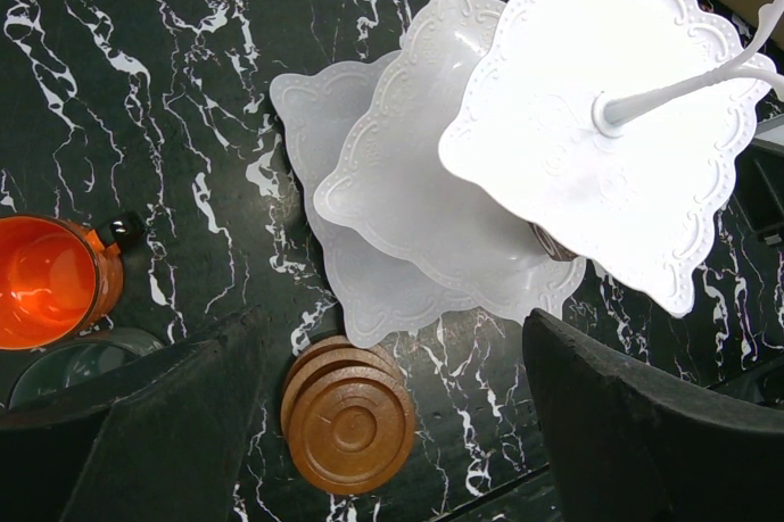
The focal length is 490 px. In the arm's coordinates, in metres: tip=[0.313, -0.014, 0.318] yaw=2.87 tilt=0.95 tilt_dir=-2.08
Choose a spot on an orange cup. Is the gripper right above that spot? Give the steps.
Orange cup: at (32, 276)
Going straight down, the gripper lands at: (290, 284)
Error right in the image ≈ -0.195 m
Error up in the image ≈ 0.008 m
Image right, in the arm's axes = (cos(yaw), sin(yaw)) = (cos(2.87), sin(2.87)) = (-0.963, 0.268)
Image up, in the arm's axes = (-sin(yaw), cos(yaw)) = (-0.268, -0.963)
Move = error right × image right + error up × image up = -0.195 × (-0.963, 0.268) + 0.008 × (-0.268, -0.963) = (0.186, -0.060) m
New position = tip + move = (0.313, -0.014) + (0.186, -0.060) = (0.499, -0.074) m
Length of the move = √(0.186² + (-0.060)²) = 0.195 m
Lined up (within 0.02 m)? 0.195 ≥ 0.02, so no
